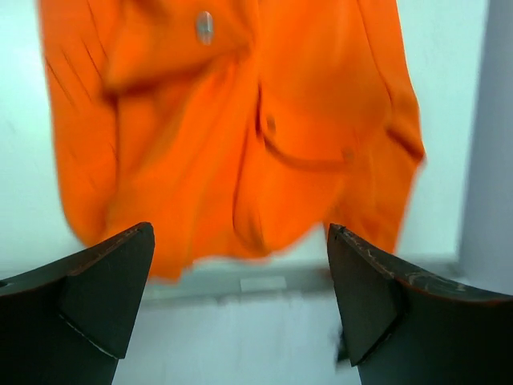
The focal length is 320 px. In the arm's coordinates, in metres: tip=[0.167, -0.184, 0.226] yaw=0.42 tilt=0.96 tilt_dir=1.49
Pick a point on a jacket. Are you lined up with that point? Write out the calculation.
Jacket: at (234, 124)
Where the gripper would land if lowered vertically: (144, 201)
Error right in the image ≈ 0.093 m
Error up in the image ≈ 0.076 m
Image right, in the arm's axes = (cos(yaw), sin(yaw)) = (cos(0.42), sin(0.42)) = (0.913, 0.408)
Image up, in the arm's axes = (-sin(yaw), cos(yaw)) = (-0.408, 0.913)
Move = error right × image right + error up × image up = 0.093 × (0.913, 0.408) + 0.076 × (-0.408, 0.913) = (0.054, 0.107) m
New position = tip + move = (0.167, -0.184) + (0.054, 0.107) = (0.221, -0.077) m
Distance to move = √(0.054² + 0.107²) = 0.120 m
Lined up (within 0.02 m)? 0.120 ≥ 0.02, so no
